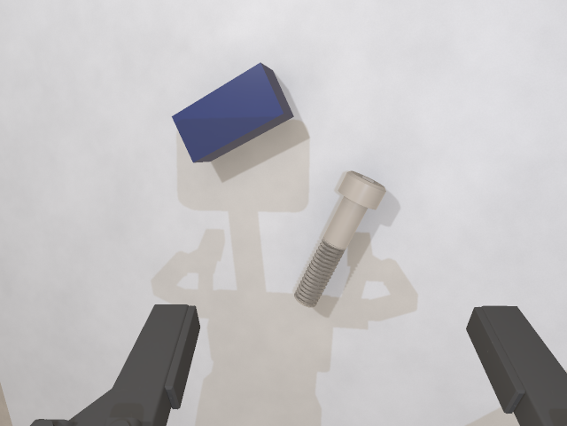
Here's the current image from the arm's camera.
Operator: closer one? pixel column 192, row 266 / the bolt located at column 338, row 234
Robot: bolt located at column 338, row 234
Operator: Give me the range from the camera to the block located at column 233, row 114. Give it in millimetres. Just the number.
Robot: 278
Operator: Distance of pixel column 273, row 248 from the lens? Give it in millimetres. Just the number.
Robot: 318
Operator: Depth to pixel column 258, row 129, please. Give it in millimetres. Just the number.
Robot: 280
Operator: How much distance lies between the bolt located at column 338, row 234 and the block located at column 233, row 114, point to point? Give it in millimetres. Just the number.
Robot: 117
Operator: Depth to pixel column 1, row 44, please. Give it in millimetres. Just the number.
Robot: 363
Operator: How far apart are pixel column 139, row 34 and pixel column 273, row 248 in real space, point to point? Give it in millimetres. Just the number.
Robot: 213
